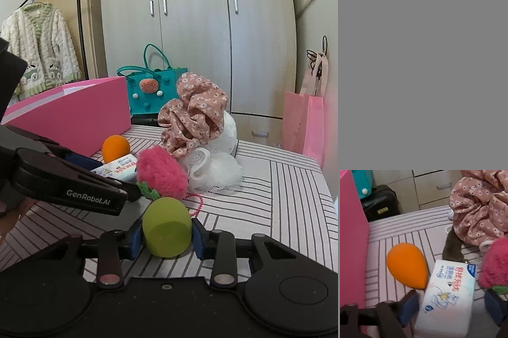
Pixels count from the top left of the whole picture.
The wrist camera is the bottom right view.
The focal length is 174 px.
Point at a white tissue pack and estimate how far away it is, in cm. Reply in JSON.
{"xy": [448, 297], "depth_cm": 14.4}
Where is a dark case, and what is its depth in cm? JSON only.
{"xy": [380, 202], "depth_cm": 70.1}
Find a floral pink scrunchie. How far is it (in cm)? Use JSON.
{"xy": [495, 197], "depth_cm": 15.3}
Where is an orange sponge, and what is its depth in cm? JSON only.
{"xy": [407, 268], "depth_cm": 16.2}
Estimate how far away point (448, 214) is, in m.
0.283
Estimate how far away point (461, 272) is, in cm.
16.3
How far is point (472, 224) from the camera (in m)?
0.181
